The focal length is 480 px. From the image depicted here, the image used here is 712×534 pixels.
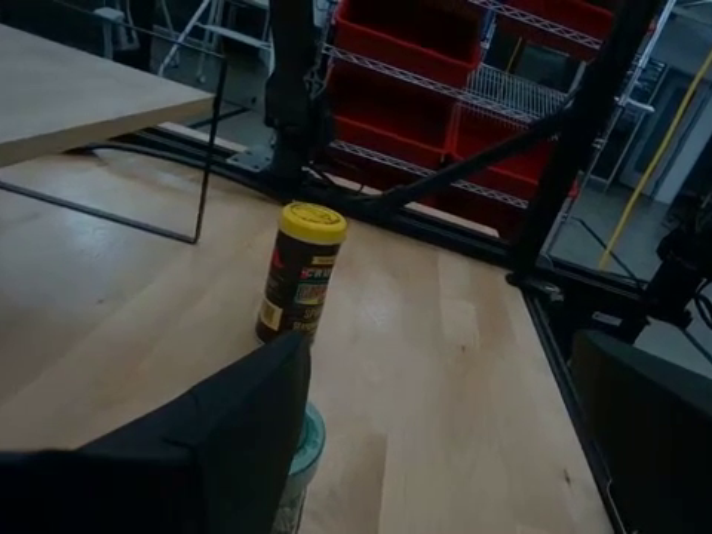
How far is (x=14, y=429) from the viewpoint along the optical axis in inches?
10.61

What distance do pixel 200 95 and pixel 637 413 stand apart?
1.382 ft

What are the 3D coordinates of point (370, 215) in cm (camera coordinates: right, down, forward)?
(2.2, -7.5, 70.4)

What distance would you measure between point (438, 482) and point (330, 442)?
7.7 cm

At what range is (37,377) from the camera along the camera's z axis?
30.3cm

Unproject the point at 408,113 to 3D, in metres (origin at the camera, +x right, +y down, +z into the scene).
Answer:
(0.218, -0.624, 1.947)

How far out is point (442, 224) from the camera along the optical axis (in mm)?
737

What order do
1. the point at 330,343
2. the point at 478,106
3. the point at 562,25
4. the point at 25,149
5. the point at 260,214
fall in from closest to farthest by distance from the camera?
the point at 25,149, the point at 330,343, the point at 260,214, the point at 562,25, the point at 478,106

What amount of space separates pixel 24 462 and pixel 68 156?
666 mm

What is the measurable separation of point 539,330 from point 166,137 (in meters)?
0.604

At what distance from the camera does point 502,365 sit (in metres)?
0.459

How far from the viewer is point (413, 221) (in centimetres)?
70.5

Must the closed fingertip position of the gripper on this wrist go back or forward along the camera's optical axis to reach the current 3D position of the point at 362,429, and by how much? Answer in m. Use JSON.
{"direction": "forward", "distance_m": 0.228}

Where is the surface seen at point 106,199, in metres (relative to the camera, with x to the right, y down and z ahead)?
(-0.264, -0.072, 0.535)

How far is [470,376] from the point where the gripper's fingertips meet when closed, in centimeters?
34.1

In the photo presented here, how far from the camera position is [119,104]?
324 millimetres

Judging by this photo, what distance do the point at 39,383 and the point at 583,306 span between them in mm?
661

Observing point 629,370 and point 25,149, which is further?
point 25,149

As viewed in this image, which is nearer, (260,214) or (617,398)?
(617,398)

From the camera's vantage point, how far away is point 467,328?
0.507m

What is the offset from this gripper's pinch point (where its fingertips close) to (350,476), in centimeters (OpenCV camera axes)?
(-2.3, 11.0, 19.0)

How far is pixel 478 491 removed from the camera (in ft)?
1.028

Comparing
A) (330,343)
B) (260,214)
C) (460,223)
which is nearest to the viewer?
(330,343)

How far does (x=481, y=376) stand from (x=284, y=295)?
197 mm

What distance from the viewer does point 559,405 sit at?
0.428 metres

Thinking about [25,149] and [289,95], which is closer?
[25,149]

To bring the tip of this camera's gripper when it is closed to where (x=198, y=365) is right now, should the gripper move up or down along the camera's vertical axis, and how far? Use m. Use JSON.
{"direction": "down", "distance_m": 0.049}
